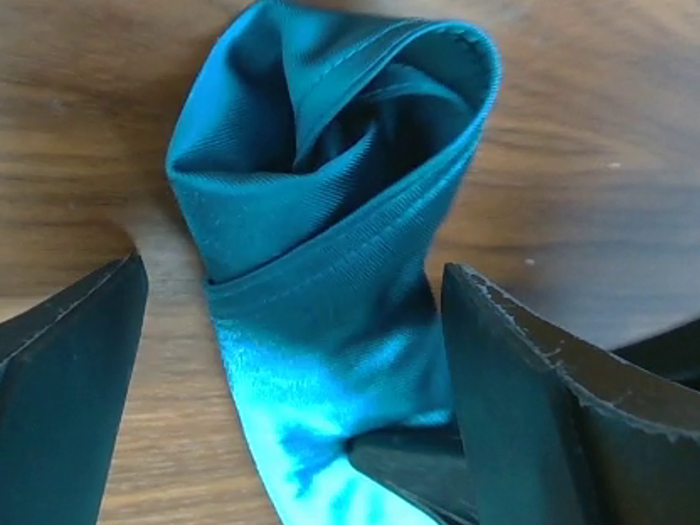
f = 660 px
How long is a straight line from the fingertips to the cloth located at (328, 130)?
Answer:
Around 3.9 cm, I'd say.
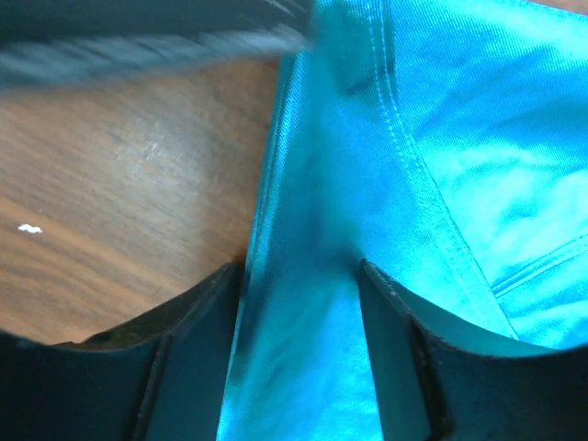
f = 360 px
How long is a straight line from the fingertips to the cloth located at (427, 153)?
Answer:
Around 6.8 cm, I'd say.
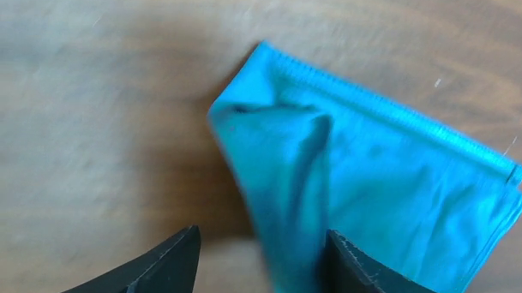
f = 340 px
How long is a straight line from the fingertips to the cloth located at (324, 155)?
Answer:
Around 4.8 cm, I'd say.
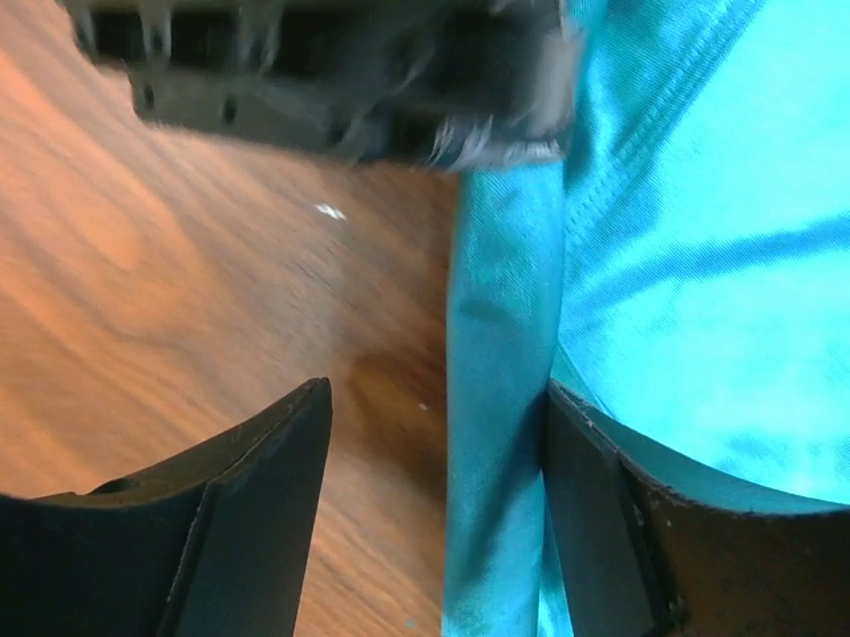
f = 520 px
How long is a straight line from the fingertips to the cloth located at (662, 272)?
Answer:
Around 7.7 cm, I'd say.
